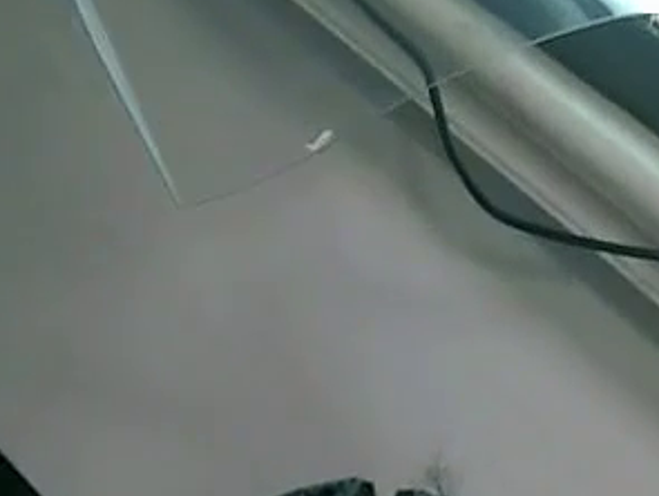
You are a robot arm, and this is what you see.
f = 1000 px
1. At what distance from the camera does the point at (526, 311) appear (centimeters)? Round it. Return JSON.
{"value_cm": 34}
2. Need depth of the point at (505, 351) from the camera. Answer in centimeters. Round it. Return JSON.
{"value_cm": 35}
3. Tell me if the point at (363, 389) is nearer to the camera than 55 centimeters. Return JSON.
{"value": true}
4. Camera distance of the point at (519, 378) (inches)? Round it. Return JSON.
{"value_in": 14}
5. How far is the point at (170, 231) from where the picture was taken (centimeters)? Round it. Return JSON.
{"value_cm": 39}
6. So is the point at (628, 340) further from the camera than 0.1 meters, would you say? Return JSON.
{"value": true}
